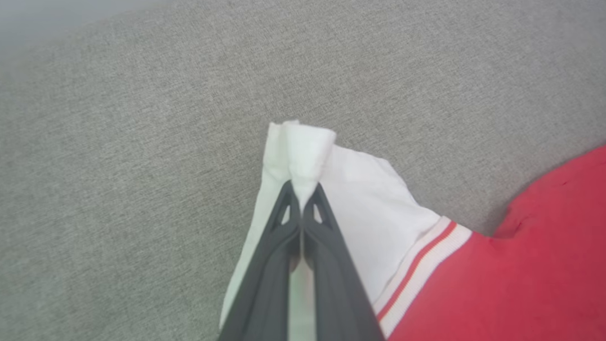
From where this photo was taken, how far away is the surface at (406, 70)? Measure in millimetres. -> 203 millimetres
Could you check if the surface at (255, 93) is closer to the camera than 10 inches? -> Yes
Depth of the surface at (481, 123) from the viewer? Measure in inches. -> 7.7 inches
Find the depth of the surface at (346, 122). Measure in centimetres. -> 18.5 centimetres
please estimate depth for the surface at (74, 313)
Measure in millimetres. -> 142 millimetres
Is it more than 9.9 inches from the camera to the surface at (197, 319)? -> No
